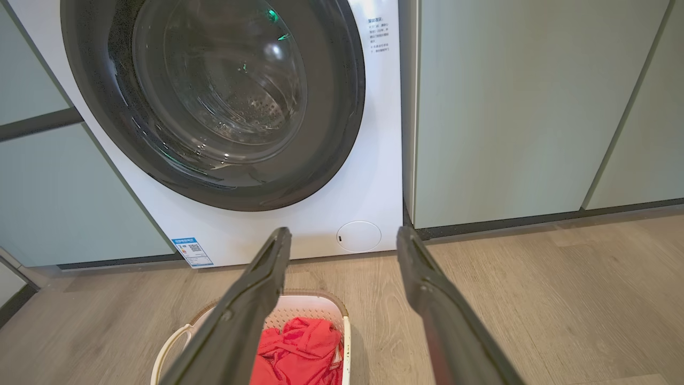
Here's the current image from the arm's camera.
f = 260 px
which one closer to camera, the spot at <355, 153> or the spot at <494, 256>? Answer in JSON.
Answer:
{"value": "spot at <355, 153>"}
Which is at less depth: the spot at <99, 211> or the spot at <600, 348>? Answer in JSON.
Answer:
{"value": "spot at <600, 348>"}
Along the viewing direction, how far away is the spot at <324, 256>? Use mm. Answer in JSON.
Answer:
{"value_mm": 710}
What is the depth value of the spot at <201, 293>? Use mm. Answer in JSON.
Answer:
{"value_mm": 710}
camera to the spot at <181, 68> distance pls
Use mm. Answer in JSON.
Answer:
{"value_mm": 456}
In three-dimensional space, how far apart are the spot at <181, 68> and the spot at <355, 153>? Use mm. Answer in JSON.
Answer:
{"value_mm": 346}
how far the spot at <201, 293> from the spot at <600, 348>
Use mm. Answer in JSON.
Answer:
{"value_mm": 894}
